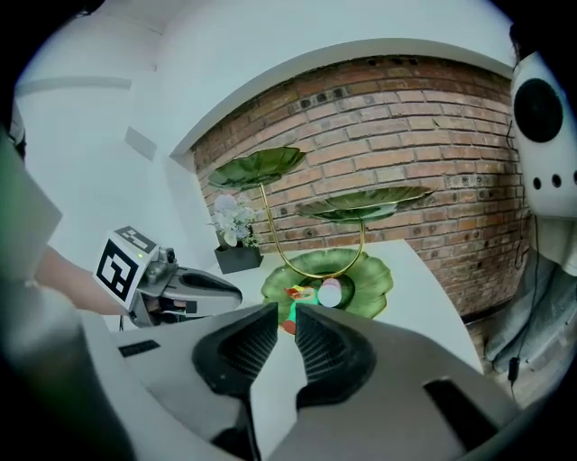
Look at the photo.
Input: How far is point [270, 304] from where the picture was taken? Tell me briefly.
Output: Its depth is about 0.104m.
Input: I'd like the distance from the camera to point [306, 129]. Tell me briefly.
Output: 0.453m or so.
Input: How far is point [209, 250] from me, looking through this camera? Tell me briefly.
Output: Around 0.768m.
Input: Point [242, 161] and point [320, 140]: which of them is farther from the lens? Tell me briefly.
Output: Looks like point [320, 140].
